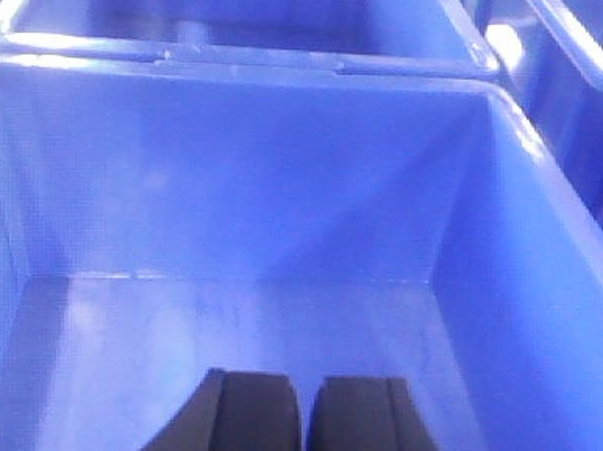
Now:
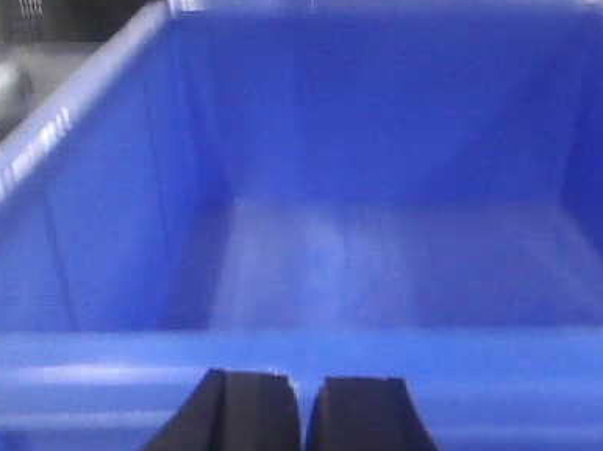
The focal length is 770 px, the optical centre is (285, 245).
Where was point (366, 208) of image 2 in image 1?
[223, 281]
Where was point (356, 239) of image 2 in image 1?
[209, 332]
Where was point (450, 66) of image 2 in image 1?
[323, 144]
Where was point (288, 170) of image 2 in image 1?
[135, 239]
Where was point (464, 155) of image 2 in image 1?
[333, 232]
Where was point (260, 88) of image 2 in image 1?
[101, 153]
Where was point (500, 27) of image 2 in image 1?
[381, 107]
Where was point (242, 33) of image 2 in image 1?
[80, 92]
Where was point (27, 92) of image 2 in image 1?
out of view
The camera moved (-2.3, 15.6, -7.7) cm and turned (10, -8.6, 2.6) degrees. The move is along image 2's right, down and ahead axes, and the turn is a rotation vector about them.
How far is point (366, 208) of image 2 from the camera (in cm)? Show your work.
Match in image 1: (223, 281)
Lens distortion: small
Corrected for the turn = (223, 281) rotated by (-10, 8.6, -2.6) degrees = (344, 419)
Disparity in y = 419 - 208 = 211 px
Pixels from centre = 419 - 245 = 174 px
Depth = (focal length × move down - pixels from centre × move ahead) / disparity = (770 × 15.6 - 174 × (-7.7)) / 211 = (12012 - (-1339.8)) / 211 = 13351.8 / 211 = 63.3 cm
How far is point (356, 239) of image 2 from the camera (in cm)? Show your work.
Match in image 1: (209, 332)
Lens distortion: small
Corrected for the turn = (209, 332) rotated by (-10, 8.6, -2.6) degrees = (332, 473)
Disparity in y = 473 - 239 = 234 px
Pixels from centre = 473 - 245 = 228 px
Depth = (focal length × move down - pixels from centre × move ahead) / disparity = (770 × 15.6 - 228 × (-7.7)) / 234 = (12012 - (-1755.6)) / 234 = 13767.6 / 234 = 58.8 cm
